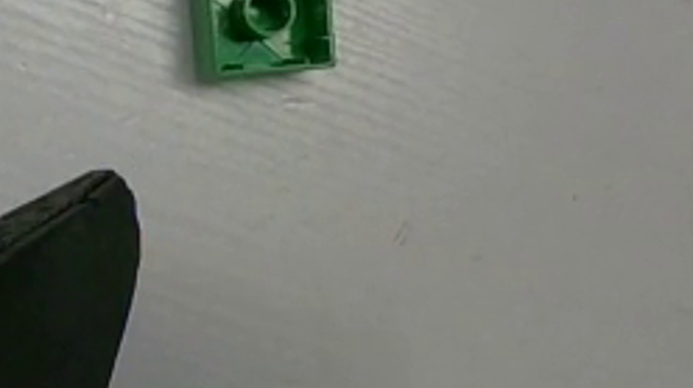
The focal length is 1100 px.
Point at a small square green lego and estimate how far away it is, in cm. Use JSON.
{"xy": [261, 4], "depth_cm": 28.4}
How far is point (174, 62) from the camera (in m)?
0.287
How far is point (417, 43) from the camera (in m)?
0.317
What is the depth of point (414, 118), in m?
0.317
